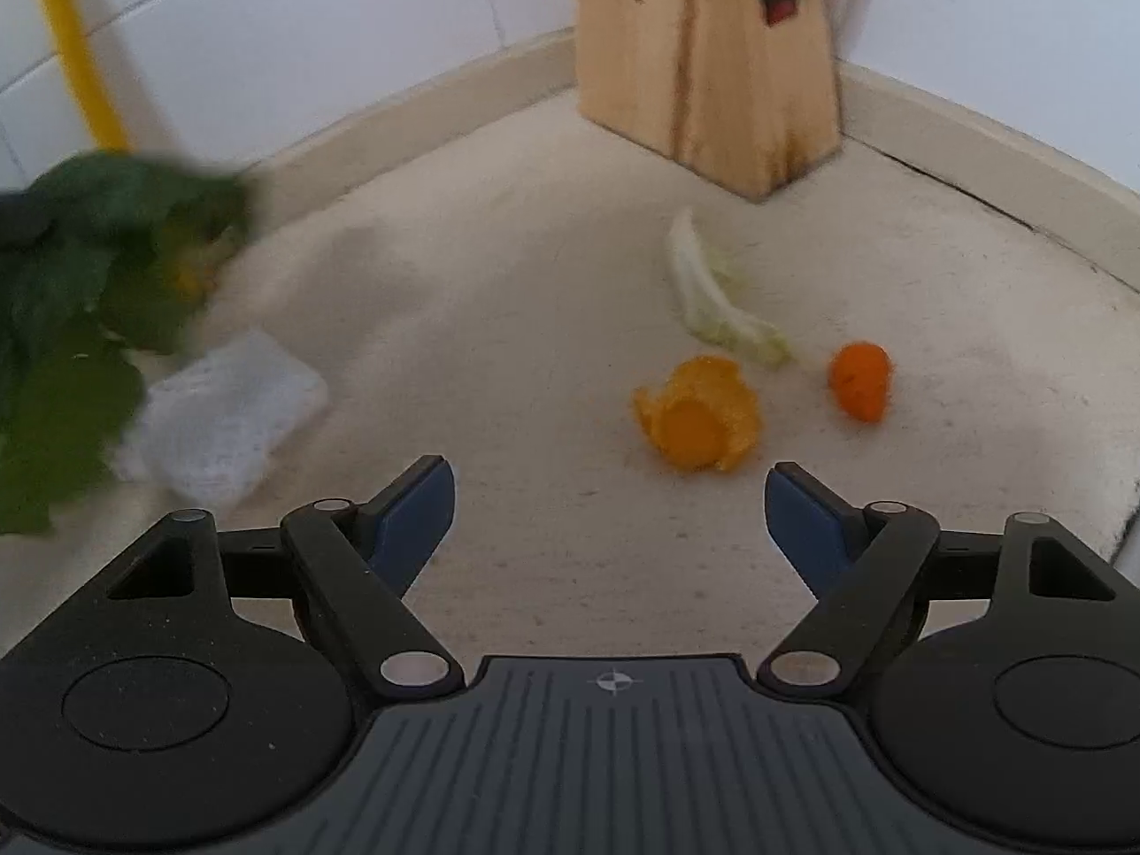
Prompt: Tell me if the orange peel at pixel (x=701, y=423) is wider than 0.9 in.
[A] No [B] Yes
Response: [B] Yes

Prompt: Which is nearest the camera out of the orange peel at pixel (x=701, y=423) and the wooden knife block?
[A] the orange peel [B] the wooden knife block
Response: [A] the orange peel

